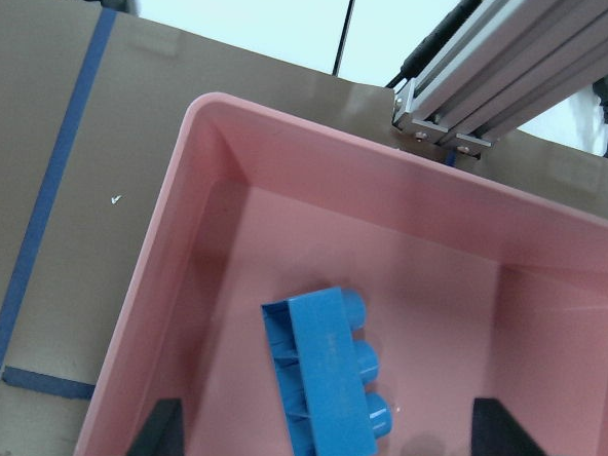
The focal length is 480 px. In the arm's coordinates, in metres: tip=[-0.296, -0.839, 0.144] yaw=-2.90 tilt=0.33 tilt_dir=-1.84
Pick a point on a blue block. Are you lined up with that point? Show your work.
Blue block: pixel (328, 386)
Going straight down, the gripper lands at: (282, 367)
Offset right in the picture ≈ 0.023 m
Offset up in the picture ≈ -0.010 m
Picture right, in the arm's axes = (cos(yaw), sin(yaw)) = (cos(-2.90), sin(-2.90)) = (-0.971, -0.239)
Picture up, in the arm's axes = (-sin(yaw), cos(yaw)) = (0.239, -0.971)
Move = offset right × picture right + offset up × picture up = 0.023 × (-0.971, -0.239) + (-0.010) × (0.239, -0.971) = (-0.025, 0.004) m
New position = tip + move = (-0.296, -0.839) + (-0.025, 0.004) = (-0.321, -0.835) m
Length of the move = √((-0.025)² + 0.004²) = 0.025 m
Lined up (within 0.02 m)? 0.025 ≥ 0.02, so no
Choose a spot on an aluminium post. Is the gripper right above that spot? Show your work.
Aluminium post: pixel (497, 69)
Going straight down, the gripper lands at: (282, 367)
Offset right in the picture ≈ 0.103 m
Offset up in the picture ≈ 0.153 m
Picture right, in the arm's axes = (cos(yaw), sin(yaw)) = (cos(-2.90), sin(-2.90)) = (-0.971, -0.239)
Picture up, in the arm's axes = (-sin(yaw), cos(yaw)) = (0.239, -0.971)
Move = offset right × picture right + offset up × picture up = 0.103 × (-0.971, -0.239) + 0.153 × (0.239, -0.971) = (-0.063, -0.173) m
New position = tip + move = (-0.296, -0.839) + (-0.063, -0.173) = (-0.359, -1.012) m
Length of the move = √((-0.063)² + (-0.173)²) = 0.184 m
Lined up (within 0.02 m)? 0.184 ≥ 0.02, so no
